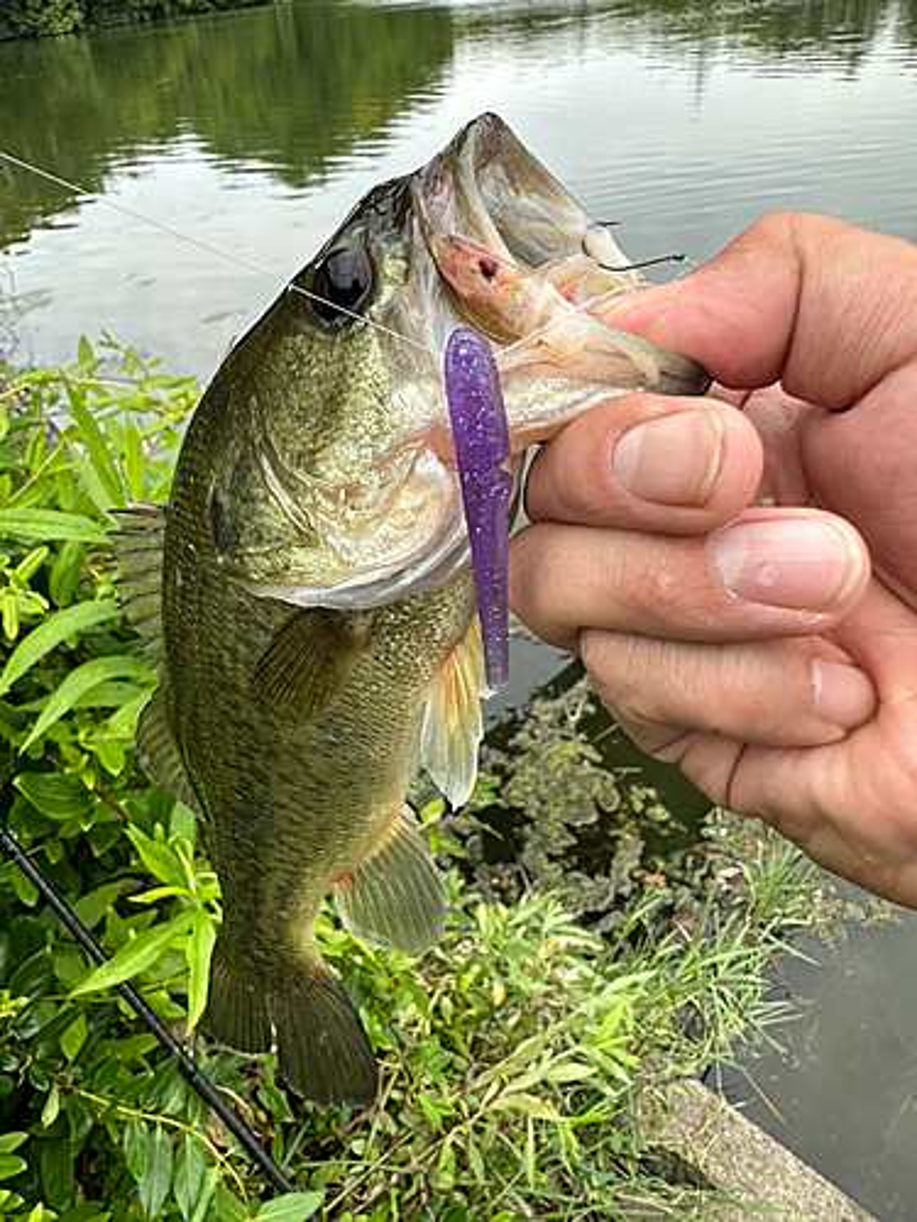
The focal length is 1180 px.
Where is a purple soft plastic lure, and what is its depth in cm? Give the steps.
Position in the image: (482, 485)
Opposite edges: (468, 331), (500, 687)
Apparent size = √((500 − 468)² + (687 − 331)²) = 357 px
True size ≈ 4.9 cm
Distance = focal length × true size ÷ apparent size = 1180 × 4.9 ÷ 357 = 16.2 cm
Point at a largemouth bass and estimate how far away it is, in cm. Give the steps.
Position in the image: (355, 570)
Opposite edges: (231, 1047), (487, 116)
Apparent size = √((487 − 231)² + (1047 − 116)²) = 966 px
True size ≈ 16.6 cm
Distance = focal length × true size ÷ apparent size = 1180 × 16.6 ÷ 966 = 20.3 cm
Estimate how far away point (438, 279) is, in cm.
18.3
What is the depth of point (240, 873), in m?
0.242
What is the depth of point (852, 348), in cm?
20.8
